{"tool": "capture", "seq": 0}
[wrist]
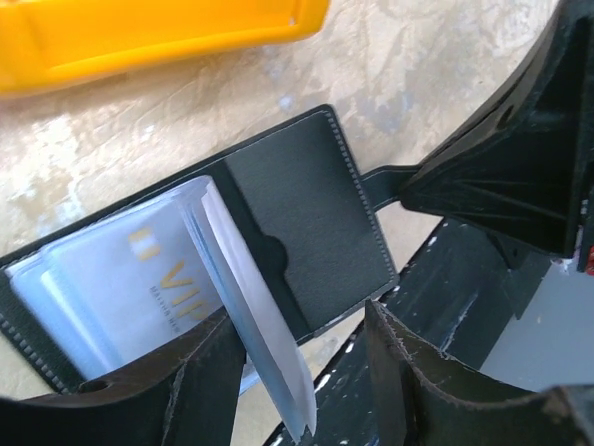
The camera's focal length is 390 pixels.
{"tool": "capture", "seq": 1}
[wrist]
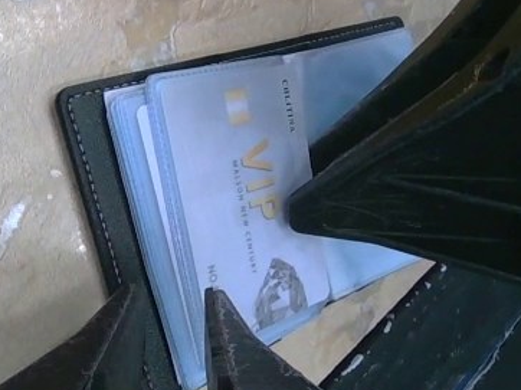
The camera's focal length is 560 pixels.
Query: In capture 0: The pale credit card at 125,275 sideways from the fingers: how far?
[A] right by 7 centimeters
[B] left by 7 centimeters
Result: B
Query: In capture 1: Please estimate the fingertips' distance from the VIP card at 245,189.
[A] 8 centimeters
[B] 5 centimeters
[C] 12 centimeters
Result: B
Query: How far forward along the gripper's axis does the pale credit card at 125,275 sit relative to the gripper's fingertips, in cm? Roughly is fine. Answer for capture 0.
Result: 1 centimeter
